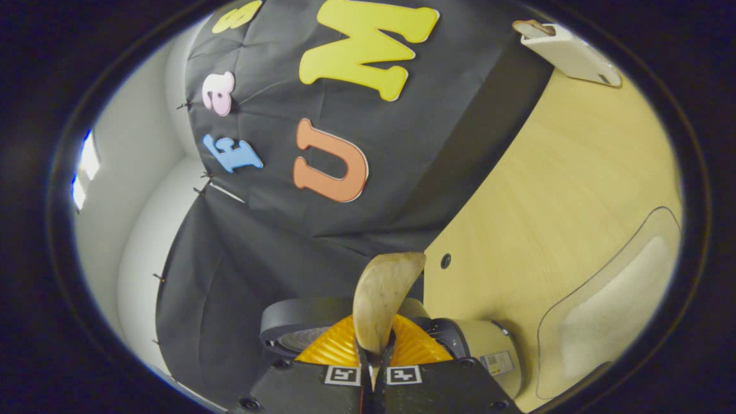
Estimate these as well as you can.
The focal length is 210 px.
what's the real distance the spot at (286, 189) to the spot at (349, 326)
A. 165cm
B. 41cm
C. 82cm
C
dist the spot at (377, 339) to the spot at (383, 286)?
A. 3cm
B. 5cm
A
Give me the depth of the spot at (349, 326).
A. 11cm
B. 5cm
A
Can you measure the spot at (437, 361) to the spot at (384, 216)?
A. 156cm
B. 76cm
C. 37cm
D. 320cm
B
